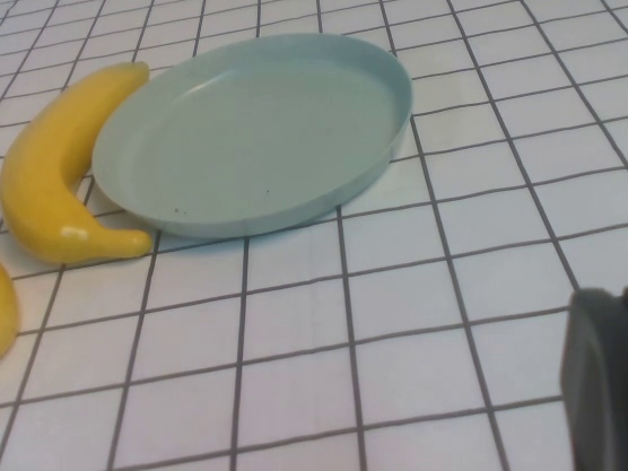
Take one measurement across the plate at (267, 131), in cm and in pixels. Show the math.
True size ≈ 18.6 cm
Edges: (95, 177), (412, 97)
Size in the image = √((412 - 95)² + (177 - 97)²) = 327 px
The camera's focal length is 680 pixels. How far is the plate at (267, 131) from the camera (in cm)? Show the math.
Depth = focal length × true size / size in the image = 680 × 18.6 / 327 = 38.7 cm
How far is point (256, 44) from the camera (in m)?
0.48
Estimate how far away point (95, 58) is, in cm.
54.9
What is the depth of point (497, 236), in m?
0.33
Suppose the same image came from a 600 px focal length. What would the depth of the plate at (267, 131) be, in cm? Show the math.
Depth = focal length × true size / size in the image = 600 × 18.6 / 327 = 34.1 cm
